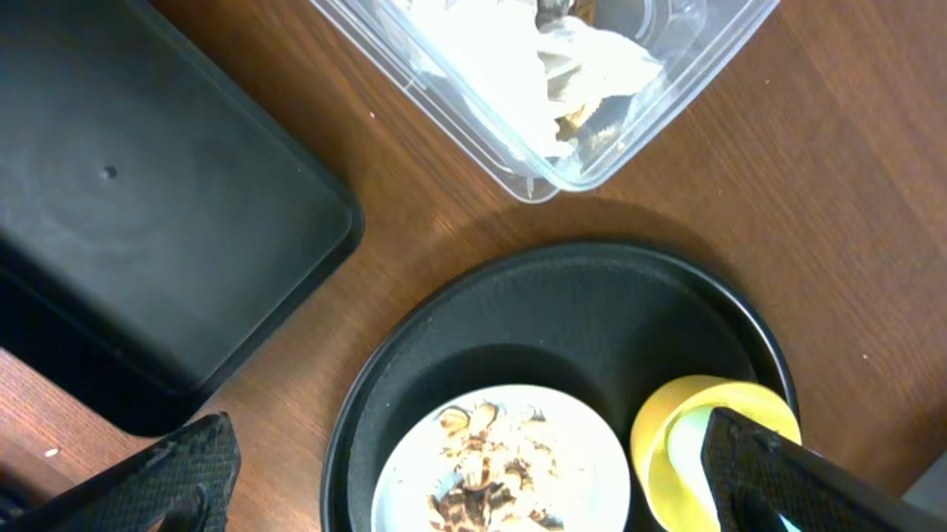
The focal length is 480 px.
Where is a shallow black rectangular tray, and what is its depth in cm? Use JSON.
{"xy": [182, 223], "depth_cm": 29.3}
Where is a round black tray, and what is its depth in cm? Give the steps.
Pixel: (594, 319)
Edge pixels: (338, 421), (750, 307)
Size in the image = √((750 − 338)² + (421 − 307)²) = 427 px
Actual size ≈ 30.4 cm
Distance = focal length × actual size ÷ size in the image = 480 × 30.4 ÷ 427 = 34.2 cm
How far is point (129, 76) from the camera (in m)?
0.277
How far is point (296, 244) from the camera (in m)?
0.306
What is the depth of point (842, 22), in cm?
35.7
